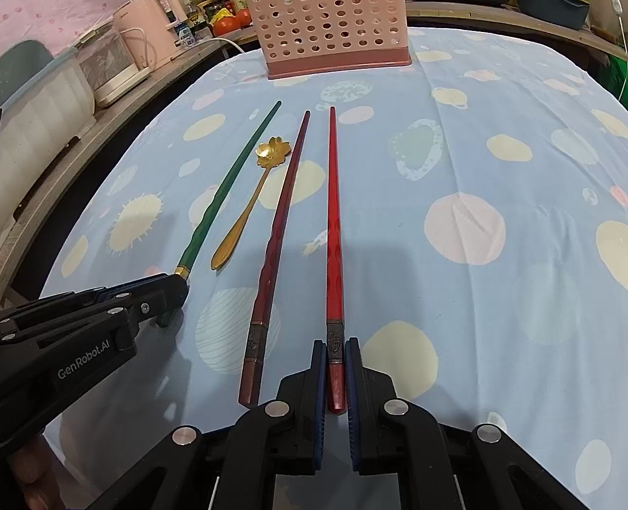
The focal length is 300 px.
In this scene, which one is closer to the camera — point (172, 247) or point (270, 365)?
point (270, 365)

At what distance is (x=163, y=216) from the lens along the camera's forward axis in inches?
8.59

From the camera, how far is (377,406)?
73 millimetres

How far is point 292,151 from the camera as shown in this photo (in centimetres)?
22.0

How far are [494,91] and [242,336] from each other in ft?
0.985

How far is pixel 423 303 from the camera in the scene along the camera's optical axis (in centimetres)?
12.6

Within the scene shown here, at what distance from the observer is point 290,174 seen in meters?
0.201

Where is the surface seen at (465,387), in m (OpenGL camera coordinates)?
(0.060, -0.052, -0.100)

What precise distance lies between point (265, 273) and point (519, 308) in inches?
5.02

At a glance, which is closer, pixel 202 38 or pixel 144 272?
pixel 144 272

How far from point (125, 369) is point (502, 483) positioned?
18.7cm

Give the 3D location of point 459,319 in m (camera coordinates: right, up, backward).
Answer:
(0.063, -0.028, -0.117)

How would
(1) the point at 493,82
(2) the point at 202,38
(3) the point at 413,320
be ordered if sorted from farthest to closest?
1. (2) the point at 202,38
2. (1) the point at 493,82
3. (3) the point at 413,320

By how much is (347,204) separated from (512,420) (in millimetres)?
140

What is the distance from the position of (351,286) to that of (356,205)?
0.053 m

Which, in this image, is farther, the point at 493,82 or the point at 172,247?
the point at 493,82

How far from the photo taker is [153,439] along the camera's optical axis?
0.382ft

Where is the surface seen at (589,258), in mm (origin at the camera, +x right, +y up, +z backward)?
(147, 1, -111)

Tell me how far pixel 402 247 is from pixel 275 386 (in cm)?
9.0

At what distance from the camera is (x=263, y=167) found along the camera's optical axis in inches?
8.53

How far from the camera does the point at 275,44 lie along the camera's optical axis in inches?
12.02

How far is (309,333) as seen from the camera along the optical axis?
131 millimetres

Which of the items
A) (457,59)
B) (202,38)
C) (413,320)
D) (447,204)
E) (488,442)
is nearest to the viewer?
(488,442)
